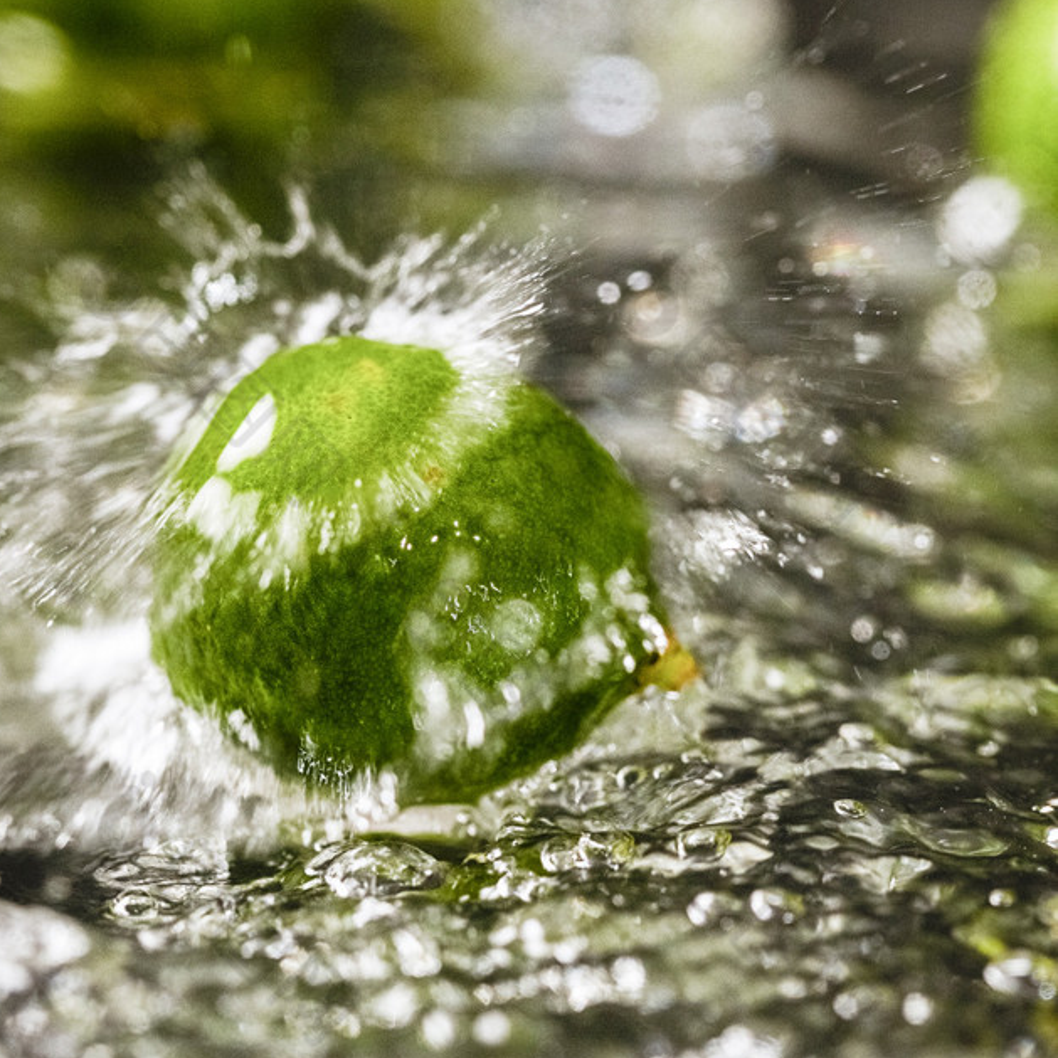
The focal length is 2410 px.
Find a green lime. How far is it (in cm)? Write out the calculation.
Pixel: (406, 574)
Edges: (162, 512), (692, 665)
Apparent span = √((692 - 162)² + (665 - 512)²) = 552 px
Physical span ≈ 5.5 cm
Depth = focal length · physical span / apparent span = 2410 · 5.5 / 552 = 24.0 cm
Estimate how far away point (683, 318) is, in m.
0.324
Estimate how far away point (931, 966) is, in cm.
23.5
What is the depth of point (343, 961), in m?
0.235
